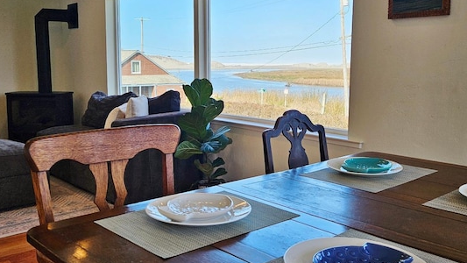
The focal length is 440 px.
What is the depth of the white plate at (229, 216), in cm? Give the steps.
Endpoints: (145, 209), (251, 209)
True size ≈ 28.1 cm
Size in pixels = 251 - 145 = 106 px
Distance from the camera = focal length × true size / size in pixels = 440 × 28.1 / 106 = 116.6 cm
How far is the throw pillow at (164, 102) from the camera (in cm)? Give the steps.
Endpoints: (148, 102), (180, 102)
True size ≈ 30.2 cm
Size in pixels = 180 - 148 = 32 px
Distance from the camera = focal length × true size / size in pixels = 440 × 30.2 / 32 = 415.2 cm
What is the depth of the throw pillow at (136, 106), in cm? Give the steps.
Endpoints: (126, 107), (148, 107)
True size ≈ 19.9 cm
Size in pixels = 148 - 126 = 22 px
Distance from the camera = focal length × true size / size in pixels = 440 × 19.9 / 22 = 398.0 cm
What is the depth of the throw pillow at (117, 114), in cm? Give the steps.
Endpoints: (126, 102), (104, 128)
True size ≈ 31.0 cm
Size in pixels = √((126 - 104)² + (128 - 102)²) = 34 px
Distance from the camera = focal length × true size / size in pixels = 440 × 31.0 / 34 = 401.2 cm
